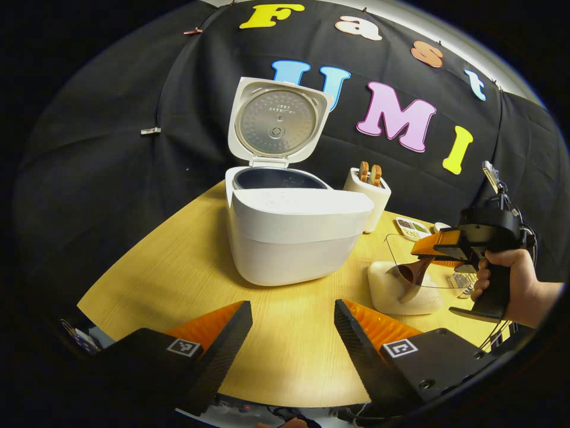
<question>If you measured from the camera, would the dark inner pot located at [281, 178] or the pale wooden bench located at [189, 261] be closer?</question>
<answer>the pale wooden bench</answer>
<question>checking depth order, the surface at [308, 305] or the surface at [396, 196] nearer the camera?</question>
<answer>the surface at [308, 305]</answer>
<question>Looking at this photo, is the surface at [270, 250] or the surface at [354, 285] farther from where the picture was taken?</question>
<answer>the surface at [354, 285]</answer>
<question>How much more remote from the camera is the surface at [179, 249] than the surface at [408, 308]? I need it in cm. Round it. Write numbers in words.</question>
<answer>ten centimetres</answer>
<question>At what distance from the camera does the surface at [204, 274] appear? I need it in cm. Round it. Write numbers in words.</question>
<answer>thirty-two centimetres</answer>
